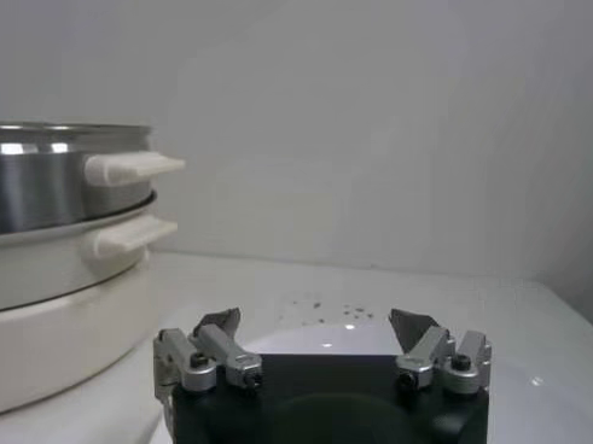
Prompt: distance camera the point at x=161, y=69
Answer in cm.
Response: roughly 64.4 cm

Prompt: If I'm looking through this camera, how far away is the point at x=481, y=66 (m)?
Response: roughly 0.539 m

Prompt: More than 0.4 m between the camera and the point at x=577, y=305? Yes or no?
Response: yes

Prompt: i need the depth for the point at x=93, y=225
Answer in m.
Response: roughly 0.320 m

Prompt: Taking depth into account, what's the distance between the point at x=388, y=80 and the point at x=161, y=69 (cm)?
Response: roughly 35.8 cm

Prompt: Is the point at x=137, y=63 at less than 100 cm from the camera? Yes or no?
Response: yes

